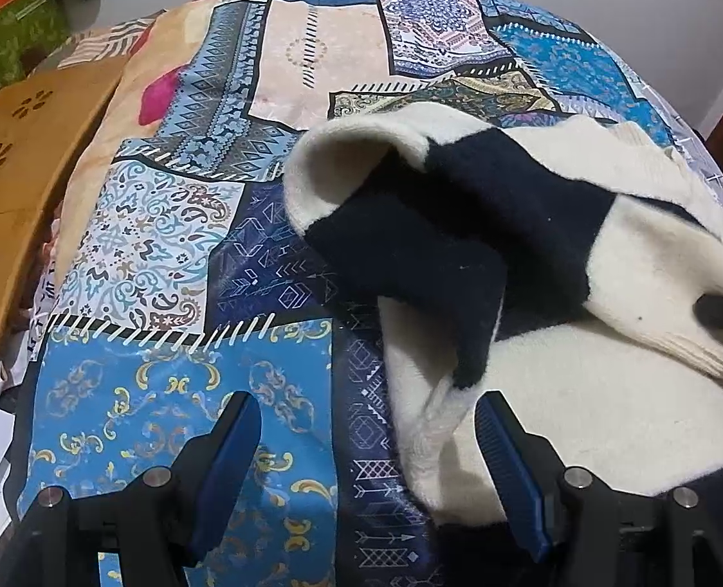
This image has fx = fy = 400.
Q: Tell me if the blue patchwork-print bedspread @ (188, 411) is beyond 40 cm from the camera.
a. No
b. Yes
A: a.
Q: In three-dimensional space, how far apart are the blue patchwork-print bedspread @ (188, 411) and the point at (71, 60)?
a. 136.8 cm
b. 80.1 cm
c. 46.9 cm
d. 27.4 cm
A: b.
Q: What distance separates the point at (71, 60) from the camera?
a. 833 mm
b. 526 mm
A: b.
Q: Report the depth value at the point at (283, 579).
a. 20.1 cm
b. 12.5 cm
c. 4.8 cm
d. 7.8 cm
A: b.
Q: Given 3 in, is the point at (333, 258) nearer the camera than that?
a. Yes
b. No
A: b.
